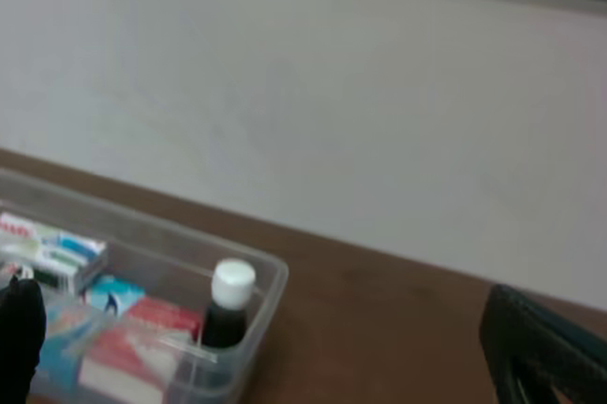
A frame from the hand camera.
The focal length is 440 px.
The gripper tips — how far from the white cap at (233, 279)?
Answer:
The fingertips are 216 mm from the white cap at (233, 279).
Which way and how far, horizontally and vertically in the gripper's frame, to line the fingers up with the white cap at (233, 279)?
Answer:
In gripper coordinates, pointing the fingers straight at the white cap at (233, 279) calls for a shift of 20 mm to the left and 132 mm down.
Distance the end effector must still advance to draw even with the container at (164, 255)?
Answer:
Something like 253 mm.
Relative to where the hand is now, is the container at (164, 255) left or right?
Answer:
I'd say left.
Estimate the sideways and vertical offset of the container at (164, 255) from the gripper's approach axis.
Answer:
The sideways and vertical offset from the gripper's axis to the container at (164, 255) is 90 mm to the left and 176 mm down.
